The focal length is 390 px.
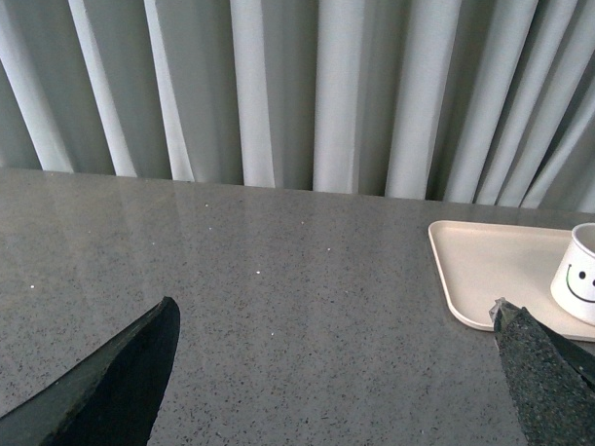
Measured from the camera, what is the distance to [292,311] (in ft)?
1.425

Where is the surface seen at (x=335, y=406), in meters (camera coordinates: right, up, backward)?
(0.033, -0.159, -0.332)

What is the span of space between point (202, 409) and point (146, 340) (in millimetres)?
286

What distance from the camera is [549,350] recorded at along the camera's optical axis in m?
0.078

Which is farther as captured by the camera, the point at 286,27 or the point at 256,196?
the point at 256,196

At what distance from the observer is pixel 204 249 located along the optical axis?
540 millimetres

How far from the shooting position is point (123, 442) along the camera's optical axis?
7.5 cm

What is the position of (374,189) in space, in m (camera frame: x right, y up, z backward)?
(0.143, 0.062, -0.723)

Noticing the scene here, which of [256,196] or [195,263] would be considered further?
[256,196]

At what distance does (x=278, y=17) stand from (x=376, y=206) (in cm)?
32.9

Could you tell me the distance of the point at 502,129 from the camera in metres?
0.602

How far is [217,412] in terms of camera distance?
1.068ft

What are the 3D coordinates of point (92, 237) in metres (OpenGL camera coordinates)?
(-0.299, -0.021, -0.565)

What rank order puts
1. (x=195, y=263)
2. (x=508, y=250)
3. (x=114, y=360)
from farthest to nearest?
(x=508, y=250), (x=195, y=263), (x=114, y=360)

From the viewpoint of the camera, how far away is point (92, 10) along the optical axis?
57.1cm

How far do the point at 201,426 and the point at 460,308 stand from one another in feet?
0.991

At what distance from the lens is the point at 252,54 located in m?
0.577

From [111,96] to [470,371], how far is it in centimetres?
65.2

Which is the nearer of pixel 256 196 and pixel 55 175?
pixel 256 196

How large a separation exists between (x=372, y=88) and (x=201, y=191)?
34.3 centimetres

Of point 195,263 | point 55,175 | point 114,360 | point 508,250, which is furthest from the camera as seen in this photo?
point 55,175

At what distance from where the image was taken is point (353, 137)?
637 millimetres

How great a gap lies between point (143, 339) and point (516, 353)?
83 millimetres
